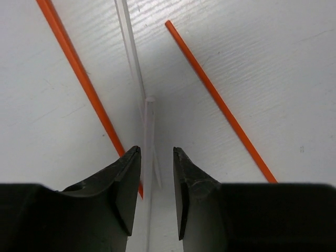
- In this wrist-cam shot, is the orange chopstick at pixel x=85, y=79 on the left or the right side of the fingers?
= left
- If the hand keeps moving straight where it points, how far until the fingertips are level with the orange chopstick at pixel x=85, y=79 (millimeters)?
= 43
